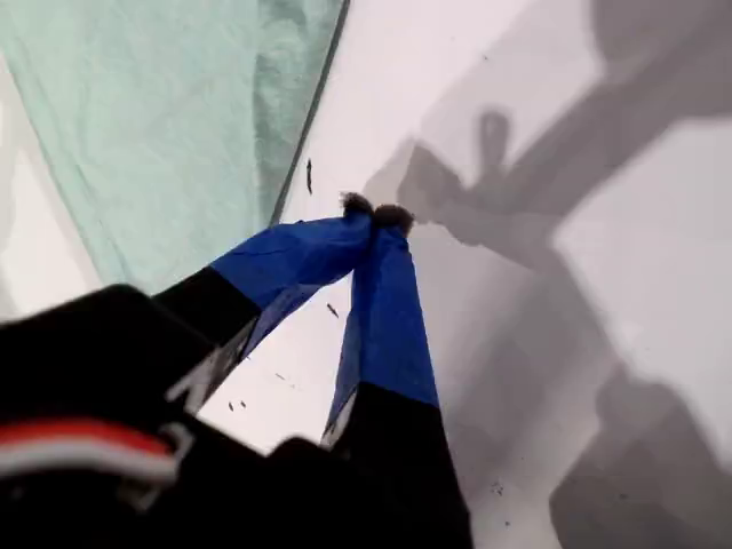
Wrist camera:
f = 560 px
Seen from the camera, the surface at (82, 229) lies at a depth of thirty-four centimetres.
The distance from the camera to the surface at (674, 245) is thirteen centimetres.
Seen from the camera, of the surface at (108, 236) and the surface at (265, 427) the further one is the surface at (108, 236).
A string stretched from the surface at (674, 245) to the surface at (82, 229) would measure thirty-two centimetres.
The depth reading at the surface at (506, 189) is fifteen centimetres.
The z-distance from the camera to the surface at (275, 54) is nineteen centimetres.
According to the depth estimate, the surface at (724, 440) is thirteen centimetres from the camera.
